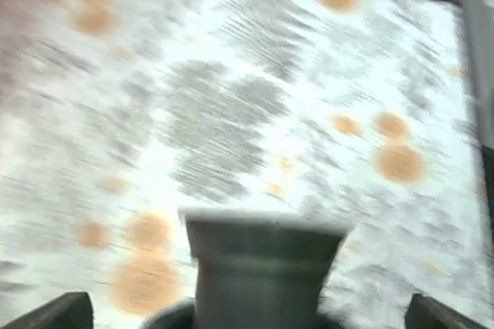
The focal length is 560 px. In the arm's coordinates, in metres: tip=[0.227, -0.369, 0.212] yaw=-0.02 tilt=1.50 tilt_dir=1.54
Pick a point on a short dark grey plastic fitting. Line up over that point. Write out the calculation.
Short dark grey plastic fitting: pixel (266, 267)
Spot straight below the gripper: (246, 325)
Offset right in the picture ≈ 0.005 m
Offset up in the picture ≈ 0.012 m
Picture right, in the arm's axes = (cos(yaw), sin(yaw)) = (cos(-0.02), sin(-0.02)) = (1.000, -0.020)
Picture up, in the arm's axes = (-sin(yaw), cos(yaw)) = (0.020, 1.000)
Move = offset right * picture right + offset up * picture up = 0.005 * (1.000, -0.020) + 0.012 * (0.020, 1.000) = (0.005, 0.012) m
New position = tip + move = (0.227, -0.369) + (0.005, 0.012) = (0.232, -0.357) m
Length of the move = sqrt(0.005^2 + 0.012^2) = 0.013 m
Lined up before moving (within 0.02 m)? 0.013 < 0.02, so yes
